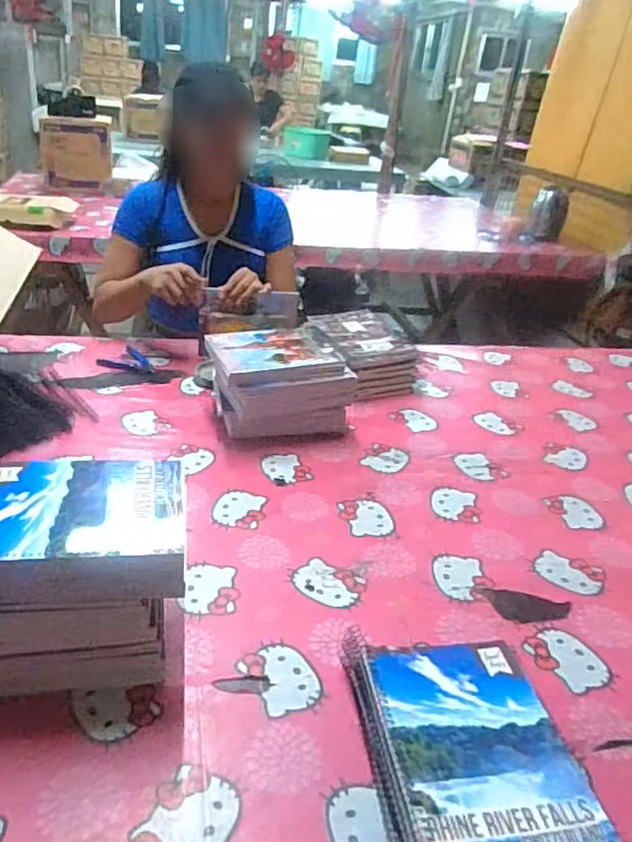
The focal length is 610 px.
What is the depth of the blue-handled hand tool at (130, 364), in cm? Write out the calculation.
Edge pixels: (96, 361), (155, 369)
Physical size across the view ~ 11.7 cm
Size in pixels = sqrt((155 - 96)**2 + (369 - 361)**2) = 60 px
Distance = focal length * physical size / size in pixels = 610 * 11.7 / 60 = 119.0 cm
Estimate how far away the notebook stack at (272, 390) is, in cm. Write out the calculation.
Edge pixels: (213, 383), (357, 383)
Physical size across the view ~ 24.2 cm
Size in pixels = 357 - 213 = 144 px
Distance = focal length * physical size / size in pixels = 610 * 24.2 / 144 = 102.5 cm
